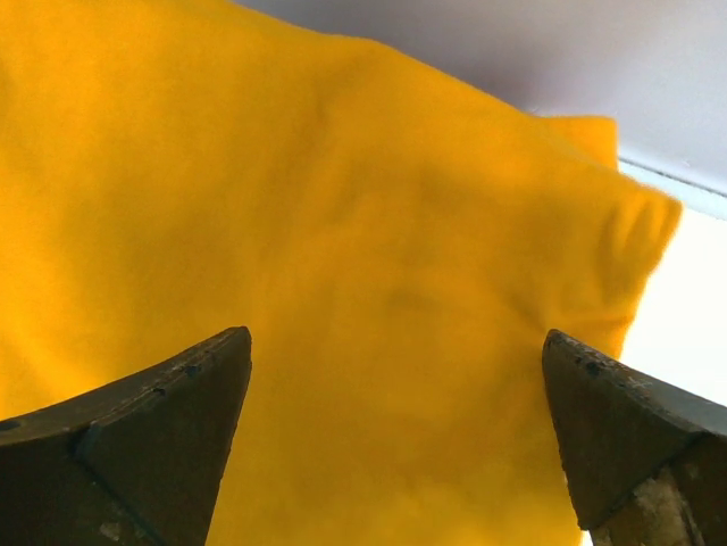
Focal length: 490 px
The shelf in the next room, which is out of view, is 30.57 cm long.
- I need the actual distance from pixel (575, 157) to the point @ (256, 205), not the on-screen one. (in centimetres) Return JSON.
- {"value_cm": 11.6}
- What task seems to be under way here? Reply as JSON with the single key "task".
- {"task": "handling a piece of fabric, perhaps to fold it or pick it up"}
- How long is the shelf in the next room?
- The shelf in the next room is 30.57 cm long.
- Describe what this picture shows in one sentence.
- A piece of orange-yellow fabric lies on a white surface, with two dark gripper fingers reaching in from the lower corners.
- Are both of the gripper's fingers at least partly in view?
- Yes, both fingers are partly in view.
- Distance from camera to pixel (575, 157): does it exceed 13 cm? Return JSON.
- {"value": true}
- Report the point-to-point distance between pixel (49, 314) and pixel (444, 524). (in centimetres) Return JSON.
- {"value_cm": 15.6}
